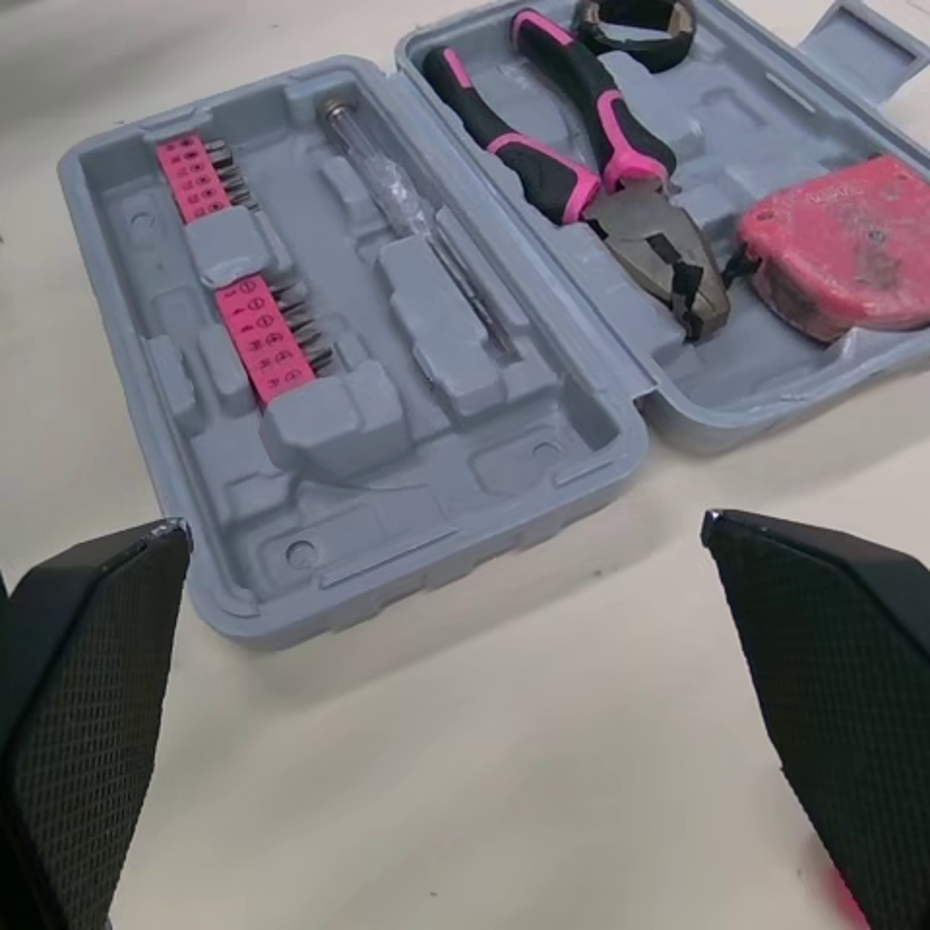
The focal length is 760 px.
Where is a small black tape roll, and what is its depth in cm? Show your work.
Position in the image: (644, 53)
Opposite edges: (578, 36), (694, 36)
Size in the image = 694 − 578 = 116 px
Actual size ≈ 4.1 cm
Depth = focal length × actual size / size in the image = 760 × 4.1 / 116 = 26.9 cm
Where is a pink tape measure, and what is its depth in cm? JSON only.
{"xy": [867, 241], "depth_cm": 20.7}
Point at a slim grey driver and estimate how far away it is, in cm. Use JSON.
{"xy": [392, 185], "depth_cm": 24.6}
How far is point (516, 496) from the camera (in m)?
0.20
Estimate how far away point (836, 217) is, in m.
0.21
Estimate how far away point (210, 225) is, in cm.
23.9
